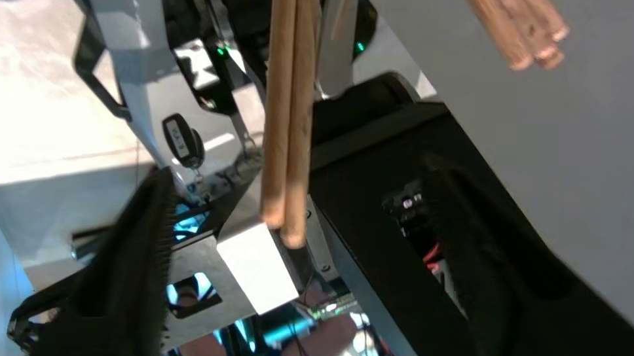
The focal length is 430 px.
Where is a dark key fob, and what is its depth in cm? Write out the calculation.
Position in the image: (182, 137)
Edge pixels: (169, 116), (199, 166)
Size in pixels = sqrt((199 - 169)^2 + (166 - 116)^2) = 58 px
Real size: about 6.0 cm
Depth = focal length * real size / size in pixels = 430 * 6.0 / 58 = 44.5 cm
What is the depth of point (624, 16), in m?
0.14
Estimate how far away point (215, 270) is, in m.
0.42
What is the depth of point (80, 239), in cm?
137.5
